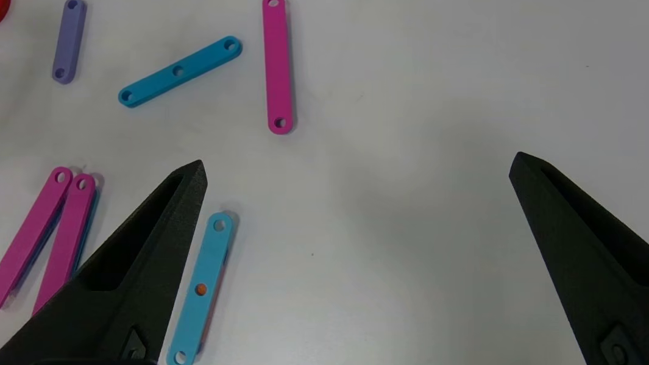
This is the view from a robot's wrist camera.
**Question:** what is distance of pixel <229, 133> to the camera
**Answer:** Estimated at 338 mm.

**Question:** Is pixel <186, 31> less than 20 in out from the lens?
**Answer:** Yep

